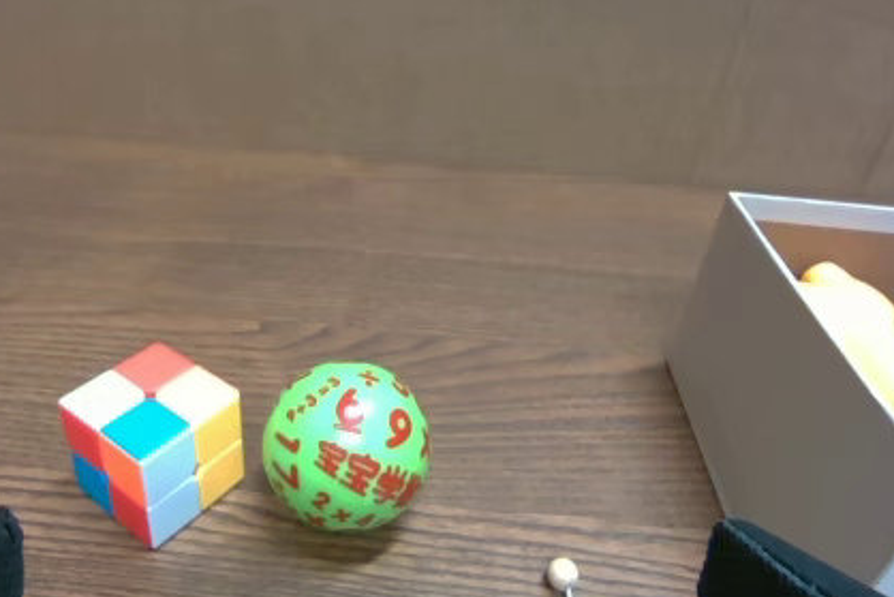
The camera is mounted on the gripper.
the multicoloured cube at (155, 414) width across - 70 millimeters
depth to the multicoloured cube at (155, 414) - 261 millimeters
